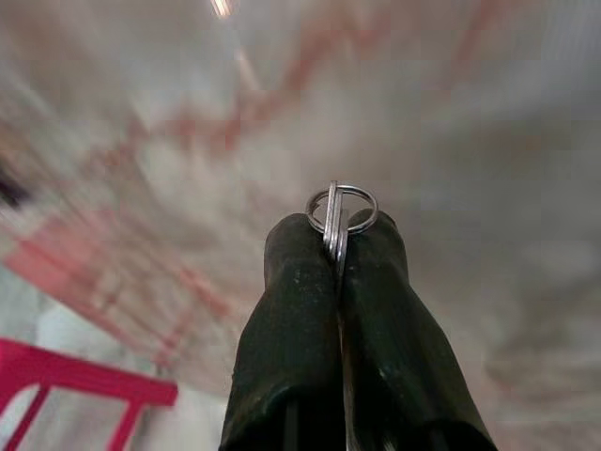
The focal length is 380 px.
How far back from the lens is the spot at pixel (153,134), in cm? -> about 14.7 centimeters
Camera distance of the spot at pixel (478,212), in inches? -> about 4.8 inches
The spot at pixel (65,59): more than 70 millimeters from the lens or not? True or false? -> true
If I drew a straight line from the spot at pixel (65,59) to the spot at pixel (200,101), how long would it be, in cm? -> about 5.1 centimeters
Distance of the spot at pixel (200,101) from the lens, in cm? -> about 12.6 centimeters
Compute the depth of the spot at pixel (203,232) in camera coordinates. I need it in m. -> about 0.196 meters
